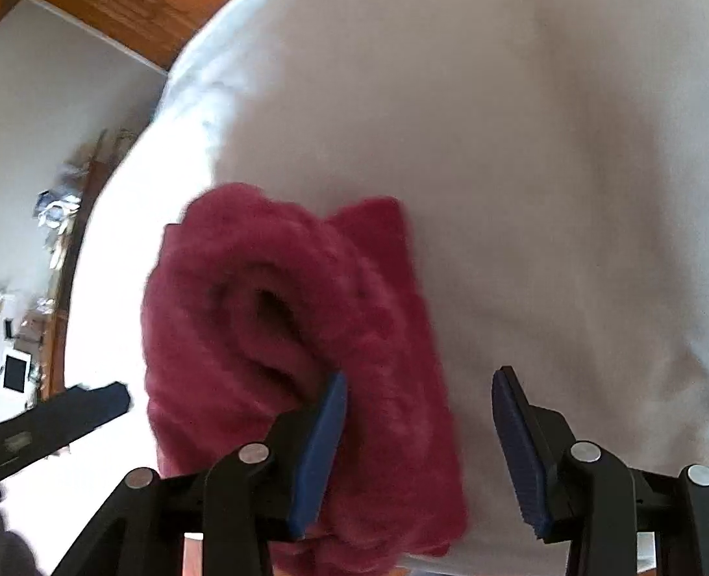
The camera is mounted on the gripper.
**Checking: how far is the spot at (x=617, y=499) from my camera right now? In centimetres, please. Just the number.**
5.8

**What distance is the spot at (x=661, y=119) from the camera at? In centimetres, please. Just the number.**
15.2

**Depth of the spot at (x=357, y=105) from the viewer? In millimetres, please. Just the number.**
328

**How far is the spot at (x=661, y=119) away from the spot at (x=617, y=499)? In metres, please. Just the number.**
0.197

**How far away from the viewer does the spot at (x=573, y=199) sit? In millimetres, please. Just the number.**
194

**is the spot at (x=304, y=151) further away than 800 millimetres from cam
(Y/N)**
N

